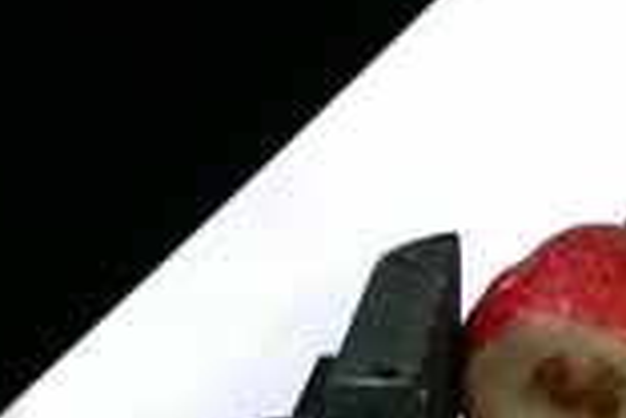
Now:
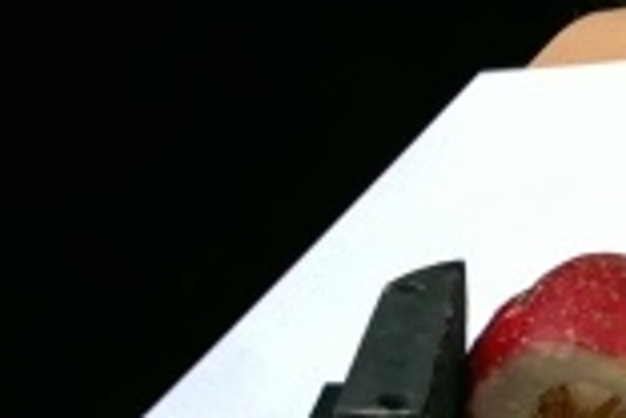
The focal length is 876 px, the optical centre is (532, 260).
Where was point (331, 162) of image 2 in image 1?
[379, 31]
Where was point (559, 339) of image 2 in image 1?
moved
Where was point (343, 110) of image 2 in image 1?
out of view
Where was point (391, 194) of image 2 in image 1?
[463, 8]
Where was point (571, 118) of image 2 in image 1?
out of view
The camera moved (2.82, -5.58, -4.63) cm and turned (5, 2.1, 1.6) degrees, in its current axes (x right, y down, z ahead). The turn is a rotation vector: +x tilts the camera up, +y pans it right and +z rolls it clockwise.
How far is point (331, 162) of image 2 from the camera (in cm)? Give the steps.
Match in image 1: (379, 31)
Lens distortion: small
Without the rotation = (379, 31) rotated by (-5, -2.1, -1.6) degrees = (344, 114)
Parallax in y = 114 - 162 = -48 px
Pixels from centre = 114 - 260 = -146 px
Depth = (focal length * move down - pixels from centre * move ahead) / parallax = (876 * (-5.58) - (-146) * (-4.63)) / (-48) = (-4888.08 - 675.98) / (-48) = -5564.06 / (-48) = 115.9 cm
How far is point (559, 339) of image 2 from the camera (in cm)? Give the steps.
Match in image 1: it moved, so can't triangulate
Estimated depth ≈ 8.8 cm
